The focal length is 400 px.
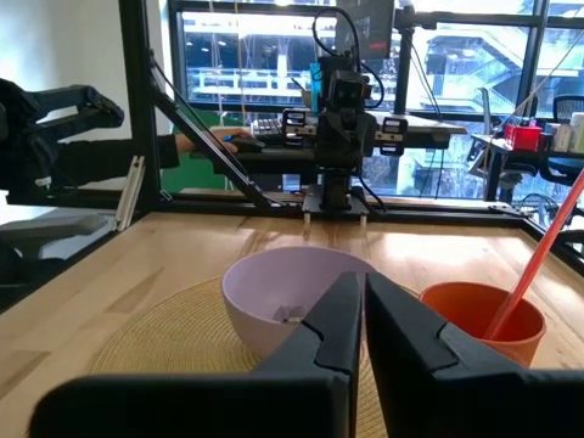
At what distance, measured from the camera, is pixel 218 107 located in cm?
358.8

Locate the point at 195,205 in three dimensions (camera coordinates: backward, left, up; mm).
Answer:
(-773, 182, 27)

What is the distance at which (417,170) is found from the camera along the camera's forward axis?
332.5cm

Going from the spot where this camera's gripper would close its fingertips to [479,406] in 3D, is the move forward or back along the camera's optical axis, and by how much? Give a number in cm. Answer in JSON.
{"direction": "back", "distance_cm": 6.7}

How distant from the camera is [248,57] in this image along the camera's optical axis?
3449mm

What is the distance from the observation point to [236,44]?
3.425m

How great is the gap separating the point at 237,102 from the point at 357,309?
144.66 inches

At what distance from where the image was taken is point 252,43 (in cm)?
341.0

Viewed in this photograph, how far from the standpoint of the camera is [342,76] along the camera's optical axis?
1.823ft

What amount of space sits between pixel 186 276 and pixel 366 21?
3.128ft

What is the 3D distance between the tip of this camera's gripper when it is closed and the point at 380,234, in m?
0.589

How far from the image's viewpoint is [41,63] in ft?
9.425

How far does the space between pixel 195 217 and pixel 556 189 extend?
3.215m

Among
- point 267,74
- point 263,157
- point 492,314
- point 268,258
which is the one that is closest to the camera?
point 492,314

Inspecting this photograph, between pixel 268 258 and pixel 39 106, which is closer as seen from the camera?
pixel 268 258

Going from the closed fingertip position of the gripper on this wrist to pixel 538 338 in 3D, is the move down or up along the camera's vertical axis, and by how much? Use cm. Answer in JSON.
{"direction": "down", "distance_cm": 5.1}

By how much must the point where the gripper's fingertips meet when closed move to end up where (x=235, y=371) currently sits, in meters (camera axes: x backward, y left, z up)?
(-0.242, 0.069, -0.115)

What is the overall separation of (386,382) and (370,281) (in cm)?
2.5

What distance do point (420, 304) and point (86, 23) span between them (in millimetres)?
3588

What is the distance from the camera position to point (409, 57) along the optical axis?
1.428 m

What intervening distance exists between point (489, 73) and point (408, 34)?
7.328 ft

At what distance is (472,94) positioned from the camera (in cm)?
321.5

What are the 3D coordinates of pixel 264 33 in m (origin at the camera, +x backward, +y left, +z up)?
(-3.368, 0.224, 1.571)

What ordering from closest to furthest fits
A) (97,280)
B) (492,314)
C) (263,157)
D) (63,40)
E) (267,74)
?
1. (492,314)
2. (97,280)
3. (263,157)
4. (63,40)
5. (267,74)

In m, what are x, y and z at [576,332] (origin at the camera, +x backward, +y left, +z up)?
(-0.400, -0.309, -0.124)

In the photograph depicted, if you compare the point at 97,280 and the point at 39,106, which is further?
the point at 39,106

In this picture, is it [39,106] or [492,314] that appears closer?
[492,314]
